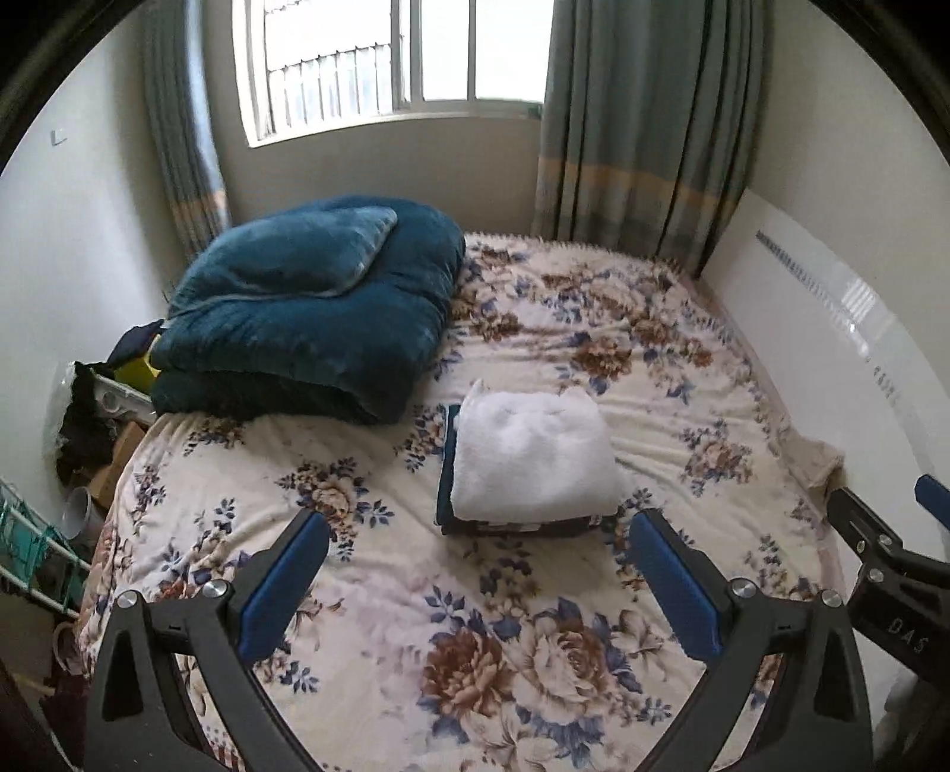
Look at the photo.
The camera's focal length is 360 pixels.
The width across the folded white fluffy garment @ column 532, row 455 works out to 30.5 cm.
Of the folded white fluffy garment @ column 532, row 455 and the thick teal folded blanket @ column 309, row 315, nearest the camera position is the folded white fluffy garment.
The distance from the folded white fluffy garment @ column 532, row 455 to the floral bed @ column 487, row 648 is 38.3 cm.
